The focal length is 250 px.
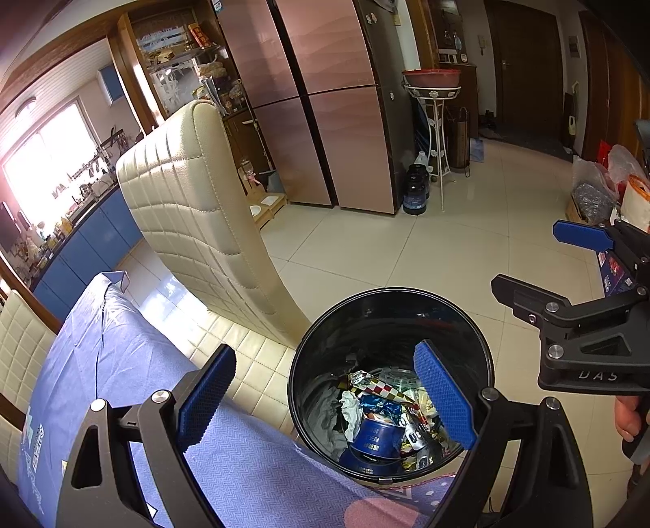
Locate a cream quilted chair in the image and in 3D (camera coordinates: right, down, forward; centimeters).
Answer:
[195,228], at (-18.2, -6.8, 31.4)

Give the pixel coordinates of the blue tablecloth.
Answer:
[106, 358]

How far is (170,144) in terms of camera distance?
221mm

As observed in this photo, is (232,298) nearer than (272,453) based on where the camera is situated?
No

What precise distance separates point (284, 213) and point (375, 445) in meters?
1.674

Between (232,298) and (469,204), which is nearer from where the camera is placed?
(232,298)

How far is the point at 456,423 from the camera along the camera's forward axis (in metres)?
0.065

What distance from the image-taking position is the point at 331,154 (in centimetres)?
130.7

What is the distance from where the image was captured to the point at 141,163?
303 millimetres

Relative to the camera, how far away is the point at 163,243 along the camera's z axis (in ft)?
1.469

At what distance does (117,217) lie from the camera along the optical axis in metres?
2.090

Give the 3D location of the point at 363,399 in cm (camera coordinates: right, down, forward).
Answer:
(6.4, 20.6, 38.0)

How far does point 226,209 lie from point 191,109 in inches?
4.81

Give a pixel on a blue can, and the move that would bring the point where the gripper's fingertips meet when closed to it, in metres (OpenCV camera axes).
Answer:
(376, 437), offset (0.075, 0.199, 0.173)

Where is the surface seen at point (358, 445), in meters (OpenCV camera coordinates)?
(0.050, 0.252, 0.307)

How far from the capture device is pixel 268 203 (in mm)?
1761

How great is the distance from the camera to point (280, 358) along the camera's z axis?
54.2 cm

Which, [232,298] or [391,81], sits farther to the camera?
[391,81]

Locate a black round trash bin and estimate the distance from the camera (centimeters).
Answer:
(390,301), 30.4 centimeters

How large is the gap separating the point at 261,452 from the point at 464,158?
199.3 centimetres

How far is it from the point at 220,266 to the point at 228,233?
0.299 feet
